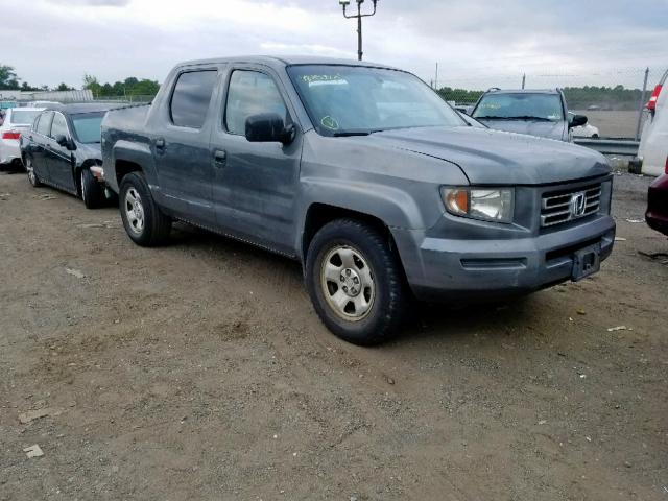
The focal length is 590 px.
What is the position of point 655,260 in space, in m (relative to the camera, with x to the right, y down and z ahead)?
(3.17, 0.10, 5.84)

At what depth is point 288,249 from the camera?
4.32m

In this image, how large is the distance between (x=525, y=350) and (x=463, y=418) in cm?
97

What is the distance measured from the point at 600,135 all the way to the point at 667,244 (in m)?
14.5

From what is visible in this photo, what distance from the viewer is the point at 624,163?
1262 cm

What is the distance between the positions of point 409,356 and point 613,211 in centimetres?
566

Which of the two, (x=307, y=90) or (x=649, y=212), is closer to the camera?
(x=307, y=90)

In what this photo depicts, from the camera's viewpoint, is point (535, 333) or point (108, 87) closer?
point (535, 333)

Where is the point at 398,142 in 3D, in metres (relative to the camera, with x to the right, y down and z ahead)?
(0.40, -0.67, 3.68)

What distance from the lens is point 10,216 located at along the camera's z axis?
855 centimetres

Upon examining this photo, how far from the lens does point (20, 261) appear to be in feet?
19.9

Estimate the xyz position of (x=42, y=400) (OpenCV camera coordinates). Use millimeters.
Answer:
(-1621, 832, 3293)

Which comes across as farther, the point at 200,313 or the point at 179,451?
the point at 200,313

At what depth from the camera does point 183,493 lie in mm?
2537

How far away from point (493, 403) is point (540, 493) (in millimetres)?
741

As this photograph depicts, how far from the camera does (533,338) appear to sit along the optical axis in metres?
4.01

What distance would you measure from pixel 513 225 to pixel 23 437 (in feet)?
9.11

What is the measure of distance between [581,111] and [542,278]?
68.9ft

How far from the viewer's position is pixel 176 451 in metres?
2.83

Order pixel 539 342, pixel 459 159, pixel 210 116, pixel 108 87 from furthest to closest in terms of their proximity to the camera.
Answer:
1. pixel 108 87
2. pixel 210 116
3. pixel 539 342
4. pixel 459 159

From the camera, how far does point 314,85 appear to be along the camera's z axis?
4293mm

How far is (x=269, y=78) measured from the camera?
4.43 meters

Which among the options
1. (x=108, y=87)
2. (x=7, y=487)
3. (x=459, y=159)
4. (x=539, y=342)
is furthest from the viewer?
(x=108, y=87)
